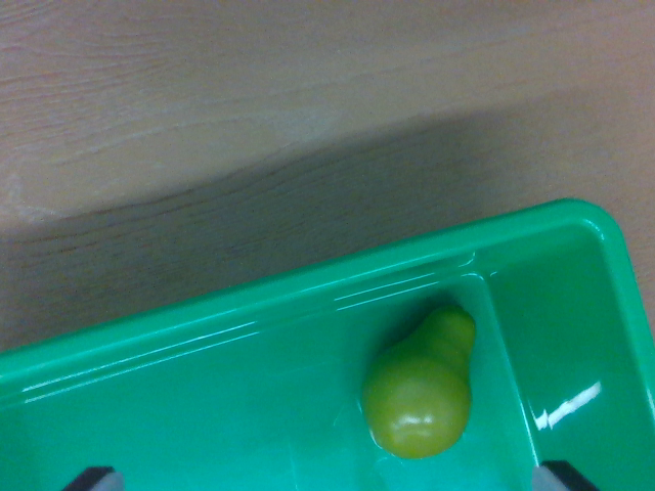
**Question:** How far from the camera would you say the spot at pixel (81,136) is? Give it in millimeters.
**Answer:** 400 mm

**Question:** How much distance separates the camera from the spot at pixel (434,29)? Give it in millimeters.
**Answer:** 415 mm

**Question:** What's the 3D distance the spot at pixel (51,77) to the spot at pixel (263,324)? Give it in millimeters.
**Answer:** 206 mm

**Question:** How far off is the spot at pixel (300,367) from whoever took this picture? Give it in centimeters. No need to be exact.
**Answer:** 41 cm

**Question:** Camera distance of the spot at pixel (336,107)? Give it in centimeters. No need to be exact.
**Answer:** 41 cm

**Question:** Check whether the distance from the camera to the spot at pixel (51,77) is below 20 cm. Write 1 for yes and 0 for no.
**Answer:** 0

